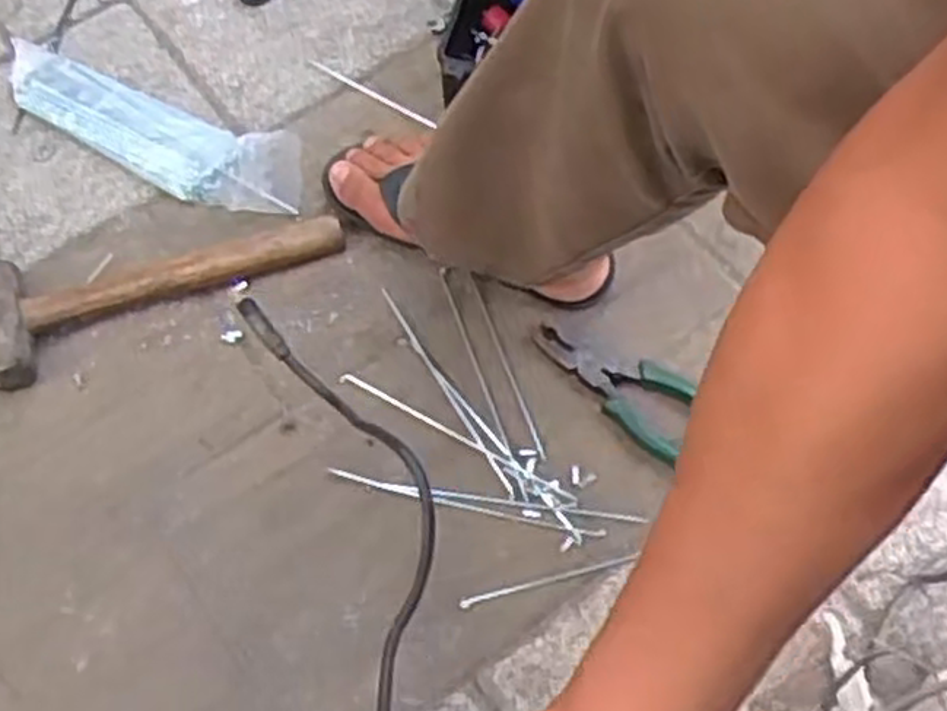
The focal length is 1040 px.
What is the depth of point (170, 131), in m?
0.95
